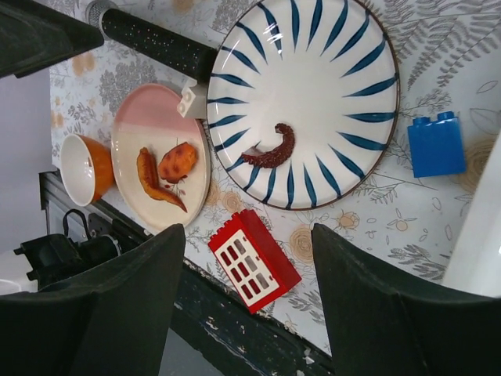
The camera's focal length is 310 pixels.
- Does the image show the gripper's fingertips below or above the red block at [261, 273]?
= above
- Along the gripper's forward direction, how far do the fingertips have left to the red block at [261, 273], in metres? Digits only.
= 0.061
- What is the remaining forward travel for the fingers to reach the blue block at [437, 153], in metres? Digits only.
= 0.076
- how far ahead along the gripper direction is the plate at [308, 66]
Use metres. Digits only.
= 0.191
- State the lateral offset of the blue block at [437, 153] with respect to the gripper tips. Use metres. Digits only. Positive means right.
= 0.131
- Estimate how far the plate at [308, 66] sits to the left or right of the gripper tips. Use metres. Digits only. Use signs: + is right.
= 0.054
